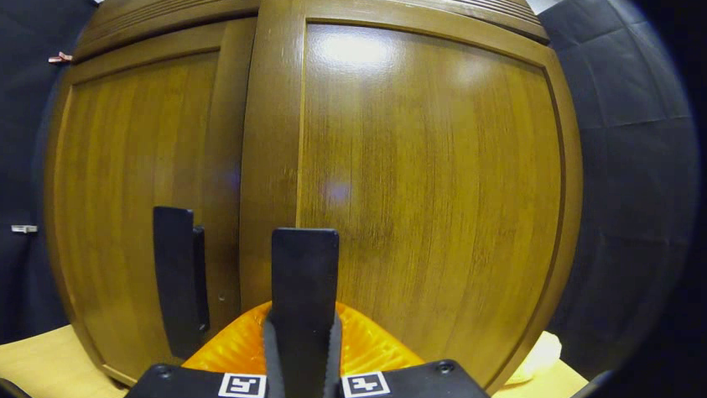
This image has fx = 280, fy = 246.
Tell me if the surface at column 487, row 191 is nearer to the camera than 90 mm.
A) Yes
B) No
B
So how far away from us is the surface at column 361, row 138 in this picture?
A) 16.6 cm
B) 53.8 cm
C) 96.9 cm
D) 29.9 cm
A
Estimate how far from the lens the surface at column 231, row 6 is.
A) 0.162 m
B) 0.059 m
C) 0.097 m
A
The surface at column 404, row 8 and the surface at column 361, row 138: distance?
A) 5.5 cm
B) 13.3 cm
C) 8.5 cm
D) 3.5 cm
B
